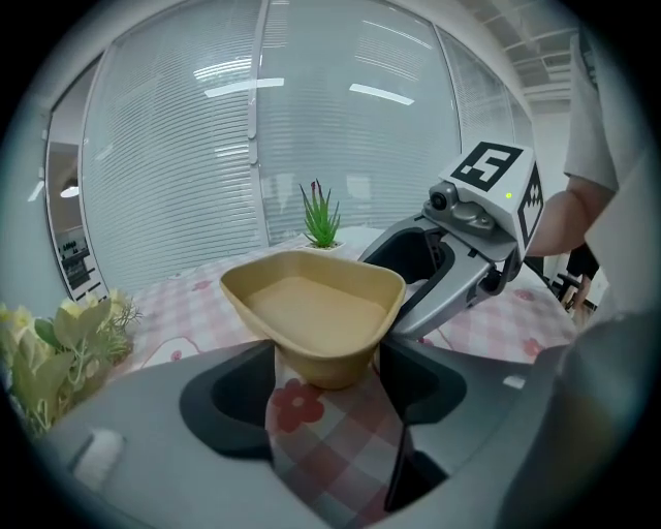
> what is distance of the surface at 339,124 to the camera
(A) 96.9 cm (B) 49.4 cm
(B) 49.4 cm
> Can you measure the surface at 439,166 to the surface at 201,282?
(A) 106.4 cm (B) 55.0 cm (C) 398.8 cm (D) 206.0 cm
(A) 106.4 cm
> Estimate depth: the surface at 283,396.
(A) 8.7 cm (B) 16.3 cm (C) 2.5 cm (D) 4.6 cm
(A) 8.7 cm
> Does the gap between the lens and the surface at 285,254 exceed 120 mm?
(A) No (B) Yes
(B) Yes
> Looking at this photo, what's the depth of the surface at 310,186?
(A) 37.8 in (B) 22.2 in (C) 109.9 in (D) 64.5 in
(B) 22.2 in
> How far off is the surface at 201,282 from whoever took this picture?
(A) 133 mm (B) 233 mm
(B) 233 mm
